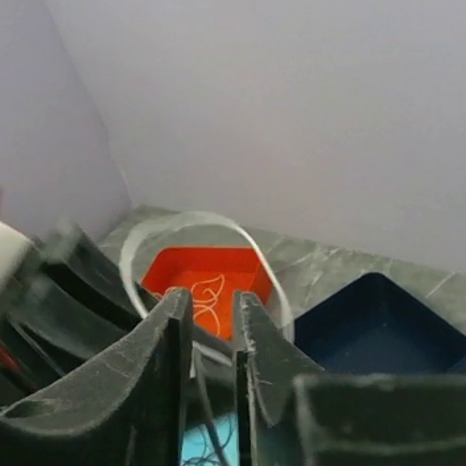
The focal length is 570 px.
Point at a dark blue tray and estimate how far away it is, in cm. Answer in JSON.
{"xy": [431, 313], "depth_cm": 70.4}
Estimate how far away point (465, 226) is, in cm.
75.5
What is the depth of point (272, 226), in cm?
98.2
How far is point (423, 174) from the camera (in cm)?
74.3
